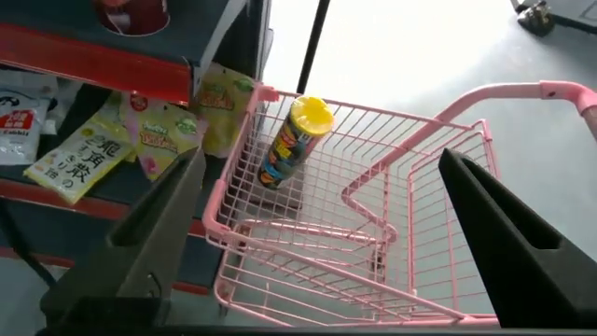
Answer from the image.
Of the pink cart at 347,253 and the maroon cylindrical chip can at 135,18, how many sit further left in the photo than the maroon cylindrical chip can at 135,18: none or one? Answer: none
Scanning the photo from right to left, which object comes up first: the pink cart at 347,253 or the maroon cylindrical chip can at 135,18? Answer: the pink cart
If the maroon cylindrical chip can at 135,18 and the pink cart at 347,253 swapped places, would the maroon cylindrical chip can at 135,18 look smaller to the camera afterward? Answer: yes
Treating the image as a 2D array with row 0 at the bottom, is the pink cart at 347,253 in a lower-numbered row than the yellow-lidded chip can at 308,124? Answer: yes
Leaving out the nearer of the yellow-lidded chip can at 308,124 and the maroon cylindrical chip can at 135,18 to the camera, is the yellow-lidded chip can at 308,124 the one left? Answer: yes
